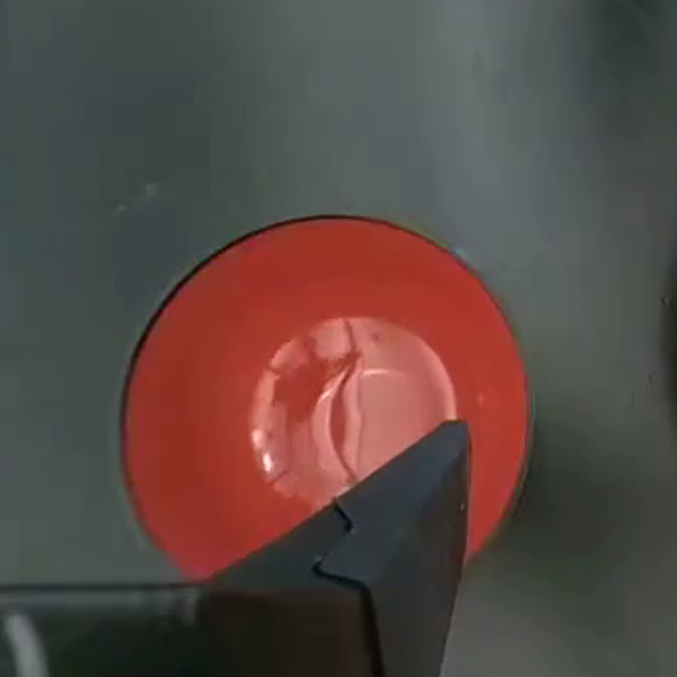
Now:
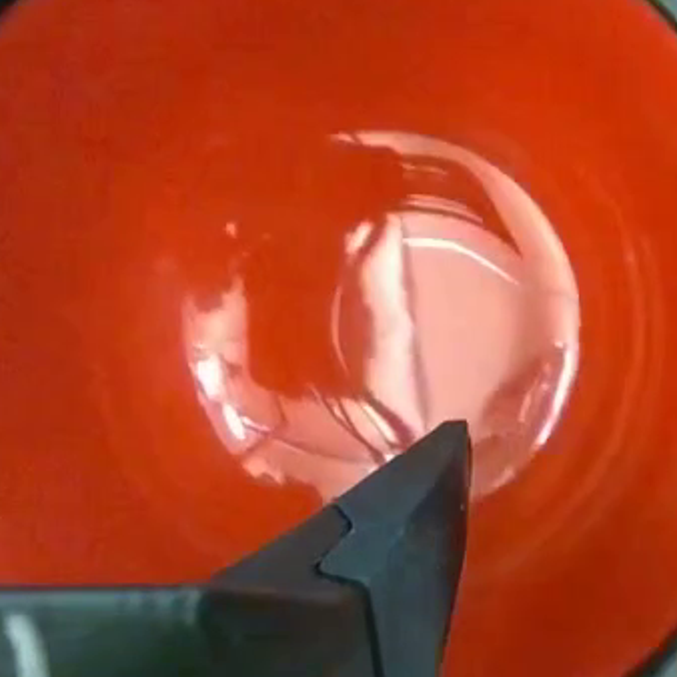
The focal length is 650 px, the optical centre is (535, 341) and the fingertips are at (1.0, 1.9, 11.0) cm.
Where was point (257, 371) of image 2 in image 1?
[281, 437]
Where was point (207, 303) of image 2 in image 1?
[260, 400]
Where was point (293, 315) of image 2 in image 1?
[303, 408]
